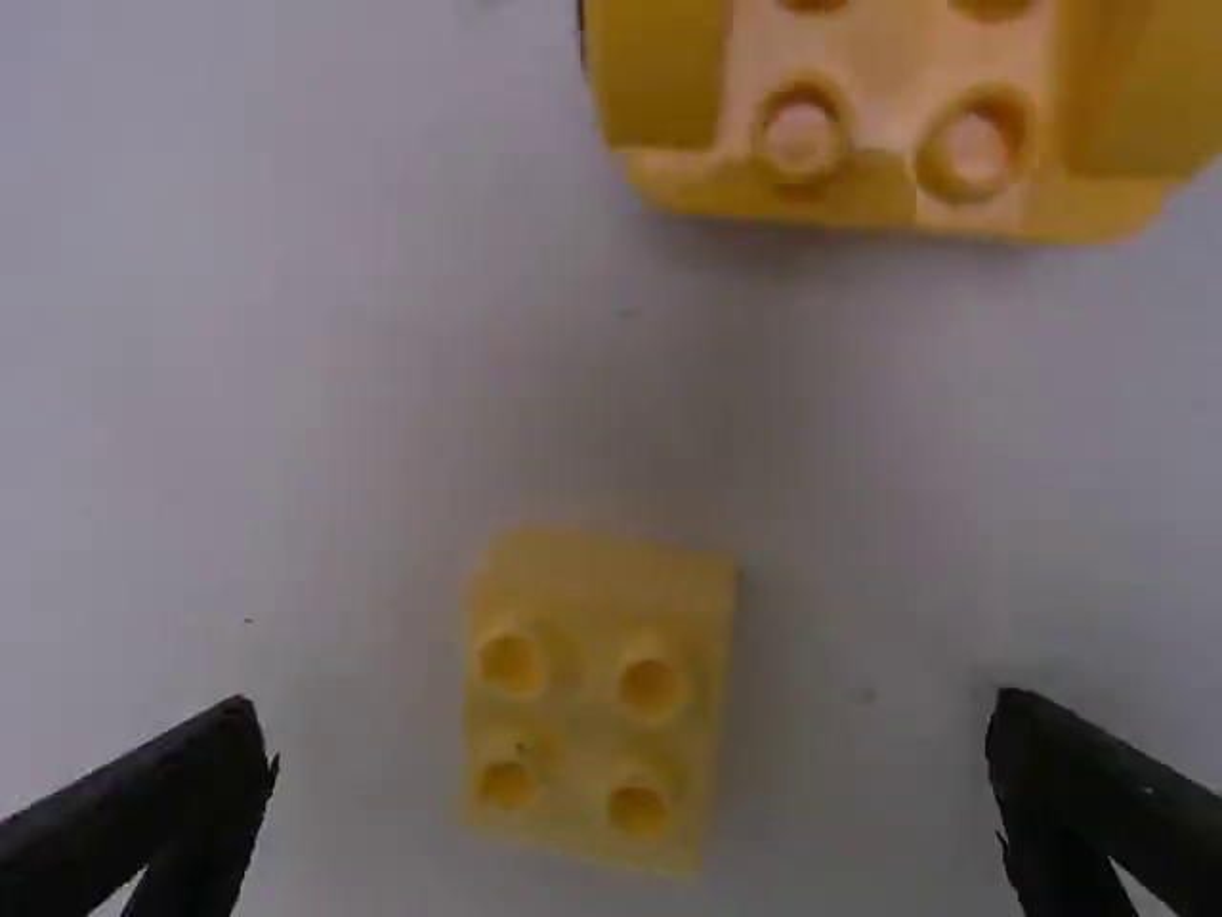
how wide the loose yellow block is (mm)?
Answer:
Looks like 31 millimetres.
